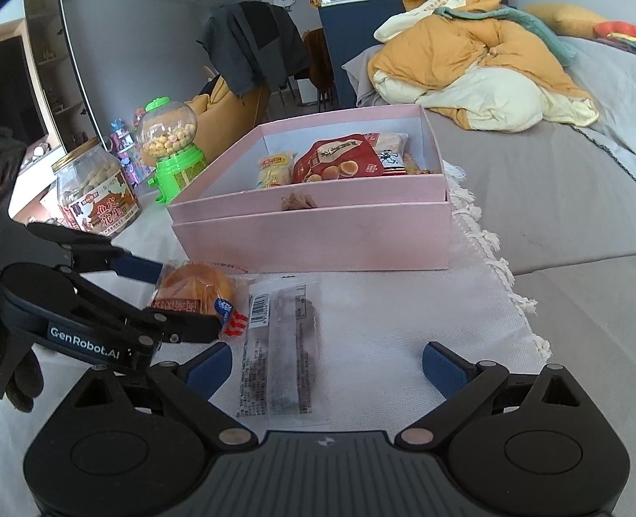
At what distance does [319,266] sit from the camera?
0.690ft

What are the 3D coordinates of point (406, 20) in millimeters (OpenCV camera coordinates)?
(306, -855, 827)

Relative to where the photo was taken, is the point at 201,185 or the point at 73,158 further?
the point at 73,158

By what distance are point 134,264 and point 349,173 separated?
0.179 meters

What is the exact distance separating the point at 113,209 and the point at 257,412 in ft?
1.203

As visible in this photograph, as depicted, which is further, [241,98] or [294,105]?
[294,105]

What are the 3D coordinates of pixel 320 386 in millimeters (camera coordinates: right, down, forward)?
(1, 64, 147)

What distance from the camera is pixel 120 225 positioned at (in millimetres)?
375

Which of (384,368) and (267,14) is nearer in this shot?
(384,368)

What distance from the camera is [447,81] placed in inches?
26.25

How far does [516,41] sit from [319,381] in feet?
3.015

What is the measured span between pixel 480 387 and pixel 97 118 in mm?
3155

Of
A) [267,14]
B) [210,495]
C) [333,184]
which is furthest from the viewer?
[267,14]

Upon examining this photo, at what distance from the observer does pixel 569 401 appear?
0.057m

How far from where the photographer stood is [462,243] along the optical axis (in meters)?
0.208

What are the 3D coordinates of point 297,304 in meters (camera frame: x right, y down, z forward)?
(-0.013, 0.029, 0.196)

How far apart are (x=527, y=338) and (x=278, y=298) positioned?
0.156 metres

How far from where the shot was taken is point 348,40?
118.0cm

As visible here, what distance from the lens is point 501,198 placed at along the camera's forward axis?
15.32 inches

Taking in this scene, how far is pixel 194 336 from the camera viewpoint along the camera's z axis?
0.541ft

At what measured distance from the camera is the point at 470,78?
0.593 meters

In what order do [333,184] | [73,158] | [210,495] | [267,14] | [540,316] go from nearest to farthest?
[210,495], [333,184], [540,316], [73,158], [267,14]

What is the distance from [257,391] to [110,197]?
0.361 m
